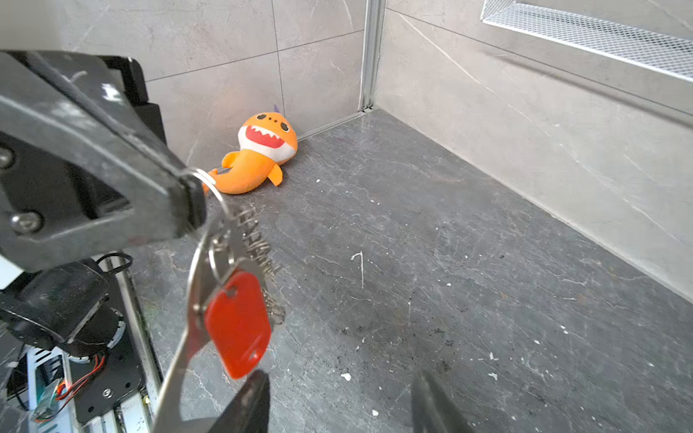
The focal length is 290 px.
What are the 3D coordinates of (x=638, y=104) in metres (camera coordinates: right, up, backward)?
(0.456, 0.164, -0.465)

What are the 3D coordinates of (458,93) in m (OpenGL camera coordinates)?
(0.262, 0.270, -0.690)

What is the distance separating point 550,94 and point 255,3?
0.599 m

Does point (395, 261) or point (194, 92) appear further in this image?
point (194, 92)

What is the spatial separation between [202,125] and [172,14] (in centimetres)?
20.2

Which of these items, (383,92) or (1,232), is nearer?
(1,232)

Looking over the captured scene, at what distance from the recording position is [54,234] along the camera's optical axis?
0.096 meters

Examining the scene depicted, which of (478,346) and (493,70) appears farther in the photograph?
(493,70)

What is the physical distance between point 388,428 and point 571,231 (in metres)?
0.491

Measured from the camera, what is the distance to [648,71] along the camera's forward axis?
1.462 feet

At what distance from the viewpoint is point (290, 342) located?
41.3 centimetres

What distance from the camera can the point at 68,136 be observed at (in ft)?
0.257

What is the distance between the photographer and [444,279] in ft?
1.612

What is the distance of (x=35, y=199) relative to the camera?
96 mm

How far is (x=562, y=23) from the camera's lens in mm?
454

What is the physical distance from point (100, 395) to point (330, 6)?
2.632 ft

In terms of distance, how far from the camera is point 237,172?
1.913 ft

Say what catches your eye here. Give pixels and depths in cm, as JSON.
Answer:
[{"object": "red-tagged key", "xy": [239, 323], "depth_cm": 9.6}]
